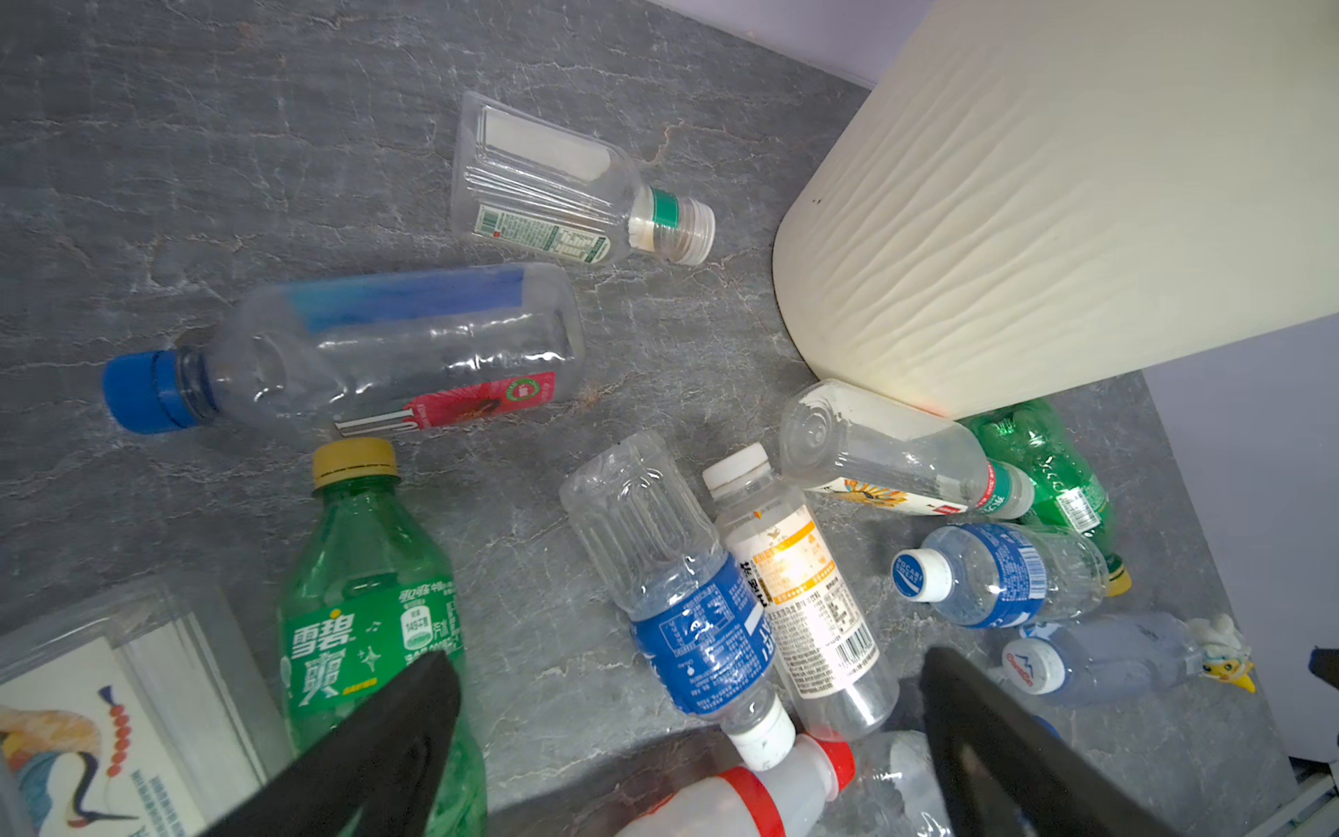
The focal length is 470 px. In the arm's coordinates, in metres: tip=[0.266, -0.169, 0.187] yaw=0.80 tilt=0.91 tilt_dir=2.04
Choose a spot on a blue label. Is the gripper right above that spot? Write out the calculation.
Blue label: at (708, 646)
Going straight down, the gripper lands at: (540, 643)
Gap right in the image ≈ 0.065 m
Gap up in the image ≈ 0.000 m
Image right, in the arm's axes = (cos(yaw), sin(yaw)) = (cos(0.80), sin(0.80)) = (0.697, 0.717)
Image up, in the arm's axes = (-sin(yaw), cos(yaw)) = (-0.717, 0.697)
Move = gap right × image right + gap up × image up = 0.065 × (0.697, 0.717) + 0.000 × (-0.717, 0.697) = (0.045, 0.047) m
Target = tip + move = (0.266, -0.169) + (0.045, 0.047) = (0.311, -0.122) m
Length of the move = √(0.045² + 0.047²) = 0.065 m
Lined up (within 0.02 m)? 0.065 ≥ 0.02, so no
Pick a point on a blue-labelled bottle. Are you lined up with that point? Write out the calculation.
Blue-labelled bottle: at (648, 536)
Going straight down, the gripper lands at: (540, 643)
Gap right in the image ≈ 0.036 m
Gap up in the image ≈ 0.045 m
Image right, in the arm's axes = (cos(yaw), sin(yaw)) = (cos(0.80), sin(0.80)) = (0.697, 0.717)
Image up, in the arm's axes = (-sin(yaw), cos(yaw)) = (-0.717, 0.697)
Move = gap right × image right + gap up × image up = 0.036 × (0.697, 0.717) + 0.045 × (-0.717, 0.697) = (-0.007, 0.057) m
Target = tip + move = (0.266, -0.169) + (-0.007, 0.057) = (0.259, -0.112) m
Length of the move = √((-0.007)² + 0.057²) = 0.057 m
Lined up (within 0.02 m)? 0.057 ≥ 0.02, so no
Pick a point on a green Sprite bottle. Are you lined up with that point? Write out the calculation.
Green Sprite bottle: at (369, 600)
Going straight down, the gripper lands at: (540, 643)
Gap right in the image ≈ -0.073 m
Gap up in the image ≈ 0.017 m
Image right, in the arm's axes = (cos(yaw), sin(yaw)) = (cos(0.80), sin(0.80)) = (0.697, 0.717)
Image up, in the arm's axes = (-sin(yaw), cos(yaw)) = (-0.717, 0.697)
Move = gap right × image right + gap up × image up = -0.073 × (0.697, 0.717) + 0.017 × (-0.717, 0.697) = (-0.063, -0.040) m
Target = tip + move = (0.266, -0.169) + (-0.063, -0.040) = (0.203, -0.209) m
Length of the move = √((-0.063)² + (-0.040)²) = 0.075 m
Lined up (within 0.02 m)? 0.075 ≥ 0.02, so no
